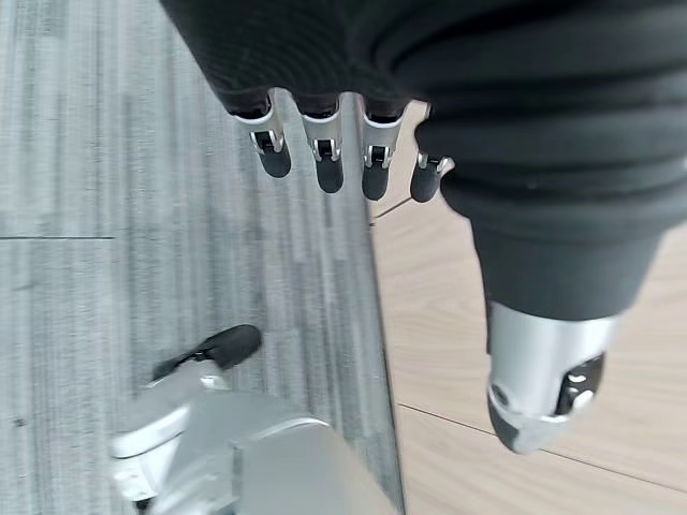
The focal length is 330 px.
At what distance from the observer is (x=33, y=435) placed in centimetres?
49.1

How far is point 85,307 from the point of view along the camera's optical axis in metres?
0.55

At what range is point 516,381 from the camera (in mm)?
80

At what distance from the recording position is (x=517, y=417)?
8.4 centimetres

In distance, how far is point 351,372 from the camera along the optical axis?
2.461 ft

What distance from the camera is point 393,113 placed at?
0.414 feet

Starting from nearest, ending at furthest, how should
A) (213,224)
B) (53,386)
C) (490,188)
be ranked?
(490,188), (53,386), (213,224)

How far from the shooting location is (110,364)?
1.803 ft

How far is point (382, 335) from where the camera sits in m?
0.80

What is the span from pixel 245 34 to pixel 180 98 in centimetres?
73.9

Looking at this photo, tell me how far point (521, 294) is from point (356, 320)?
71.4 cm

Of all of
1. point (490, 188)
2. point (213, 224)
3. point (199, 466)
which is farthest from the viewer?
point (213, 224)

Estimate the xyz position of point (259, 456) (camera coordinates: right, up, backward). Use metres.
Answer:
(-0.055, -0.106, -0.197)

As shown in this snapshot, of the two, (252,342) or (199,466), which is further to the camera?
(252,342)

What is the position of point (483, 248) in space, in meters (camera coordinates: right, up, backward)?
(0.028, 0.006, -0.071)

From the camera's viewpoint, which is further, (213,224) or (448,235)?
(213,224)

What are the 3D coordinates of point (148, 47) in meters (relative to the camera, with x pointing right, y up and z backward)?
(-0.396, 0.442, -0.651)

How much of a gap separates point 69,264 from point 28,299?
75 millimetres

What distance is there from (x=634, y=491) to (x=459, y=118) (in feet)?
1.79

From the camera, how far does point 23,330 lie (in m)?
0.51

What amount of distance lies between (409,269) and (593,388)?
2.041ft

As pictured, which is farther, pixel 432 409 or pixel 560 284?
pixel 432 409

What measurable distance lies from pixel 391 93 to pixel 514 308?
0.176 ft
